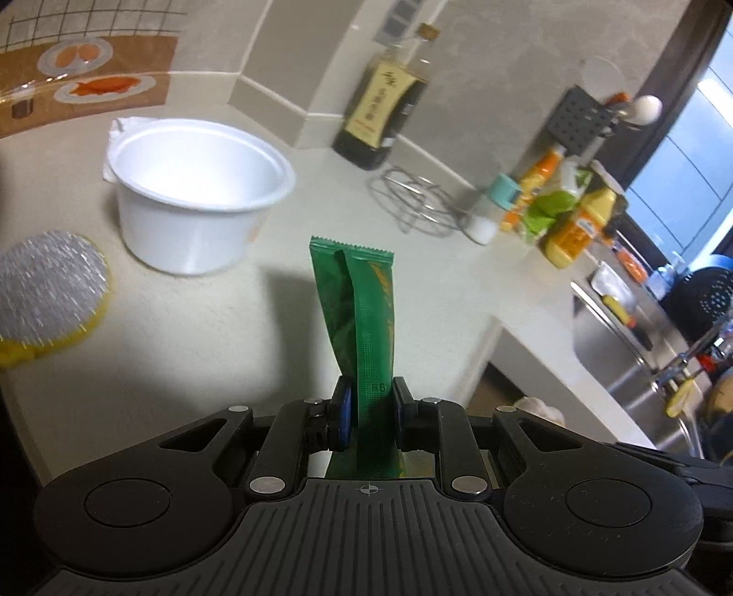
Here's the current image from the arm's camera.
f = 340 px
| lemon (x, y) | lemon not visible |
